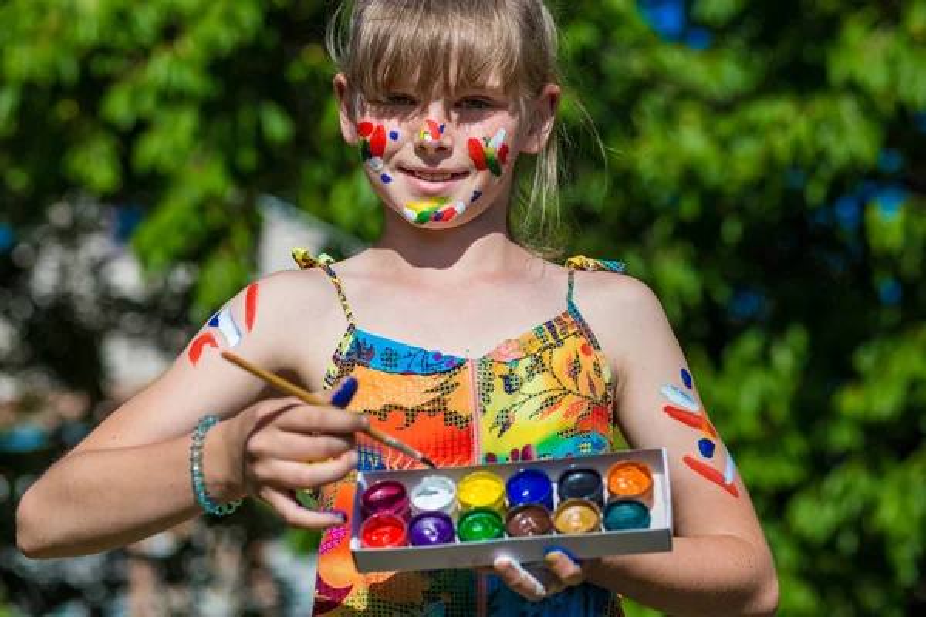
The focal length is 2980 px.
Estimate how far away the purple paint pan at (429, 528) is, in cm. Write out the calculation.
Opposite edges: (408, 528), (455, 528)
Actual span ~ 3.0 cm
Span in pixels = 455 - 408 = 47 px
Distance from the camera = focal length * actual span / span in pixels = 2980 * 3.0 / 47 = 190.2 cm
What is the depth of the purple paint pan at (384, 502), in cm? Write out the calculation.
Opposite edges: (359, 502), (409, 502)
Actual span ~ 3.2 cm
Span in pixels = 409 - 359 = 50 px
Distance from the camera = focal length * actual span / span in pixels = 2980 * 3.2 / 50 = 190.7 cm
